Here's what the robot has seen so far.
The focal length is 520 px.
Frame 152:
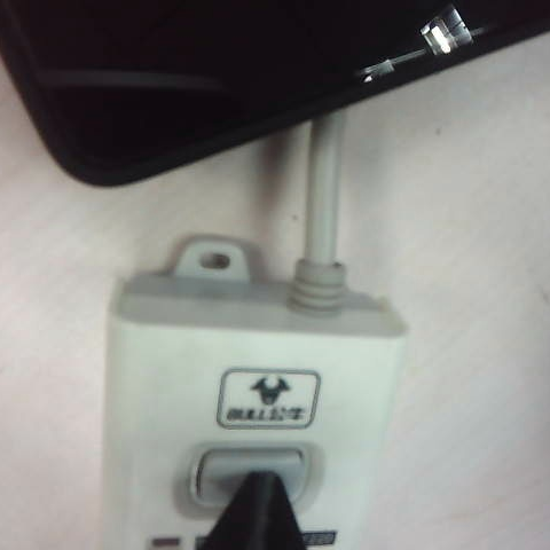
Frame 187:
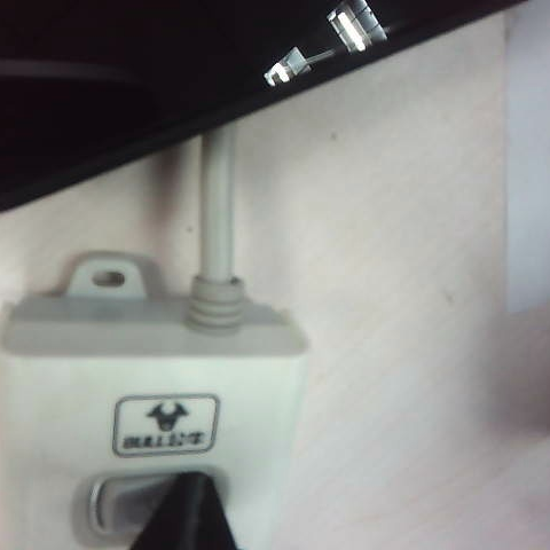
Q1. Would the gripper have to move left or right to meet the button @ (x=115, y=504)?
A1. left

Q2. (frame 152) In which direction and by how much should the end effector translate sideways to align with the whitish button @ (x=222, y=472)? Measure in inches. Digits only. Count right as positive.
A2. -0.3

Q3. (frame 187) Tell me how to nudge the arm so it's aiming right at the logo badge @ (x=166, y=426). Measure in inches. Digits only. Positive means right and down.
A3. (-0.2, -0.4)

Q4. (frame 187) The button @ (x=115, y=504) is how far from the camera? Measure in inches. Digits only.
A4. 3.7

